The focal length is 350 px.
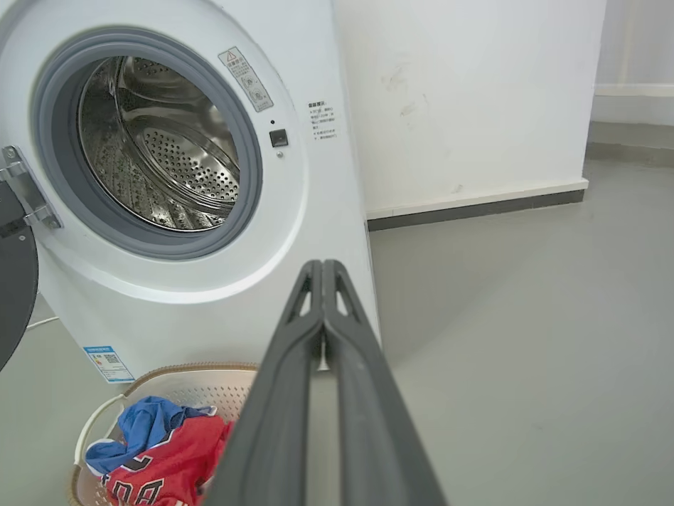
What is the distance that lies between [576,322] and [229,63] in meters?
0.79

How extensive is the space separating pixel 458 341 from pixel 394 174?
557 millimetres

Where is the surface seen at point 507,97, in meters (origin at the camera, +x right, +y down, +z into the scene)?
(0.459, -0.420, 0.971)

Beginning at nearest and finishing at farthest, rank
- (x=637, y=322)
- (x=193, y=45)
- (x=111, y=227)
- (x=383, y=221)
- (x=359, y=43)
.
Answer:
(x=193, y=45) < (x=111, y=227) < (x=637, y=322) < (x=359, y=43) < (x=383, y=221)

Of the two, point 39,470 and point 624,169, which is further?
point 624,169

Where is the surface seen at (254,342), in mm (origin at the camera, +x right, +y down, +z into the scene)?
(-156, 168, 655)

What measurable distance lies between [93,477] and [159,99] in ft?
2.49

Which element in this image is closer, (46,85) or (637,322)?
(46,85)

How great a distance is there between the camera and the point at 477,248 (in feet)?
3.32

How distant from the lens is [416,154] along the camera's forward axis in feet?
3.48

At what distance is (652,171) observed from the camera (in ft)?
3.97

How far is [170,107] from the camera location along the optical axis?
0.81m

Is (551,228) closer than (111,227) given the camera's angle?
No

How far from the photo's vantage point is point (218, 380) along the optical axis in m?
0.60

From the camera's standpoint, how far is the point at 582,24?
34.34 inches

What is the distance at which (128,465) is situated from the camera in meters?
0.45

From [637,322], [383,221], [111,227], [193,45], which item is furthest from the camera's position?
[383,221]

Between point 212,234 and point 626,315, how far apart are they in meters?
0.82

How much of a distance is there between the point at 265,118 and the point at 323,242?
19.2 cm

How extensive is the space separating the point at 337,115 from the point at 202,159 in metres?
0.55

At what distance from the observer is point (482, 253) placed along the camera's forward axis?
0.99 m

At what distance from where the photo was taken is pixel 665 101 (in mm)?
1318

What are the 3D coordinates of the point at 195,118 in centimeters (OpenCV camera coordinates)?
(-33.9, -32.1, 82.0)
